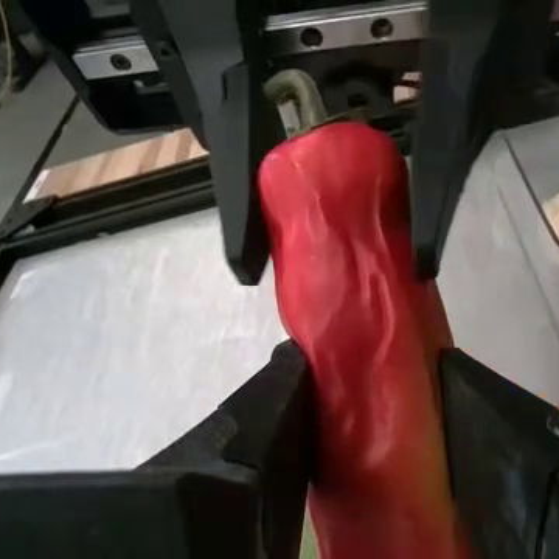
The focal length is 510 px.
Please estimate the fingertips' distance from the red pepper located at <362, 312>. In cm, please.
2.0cm
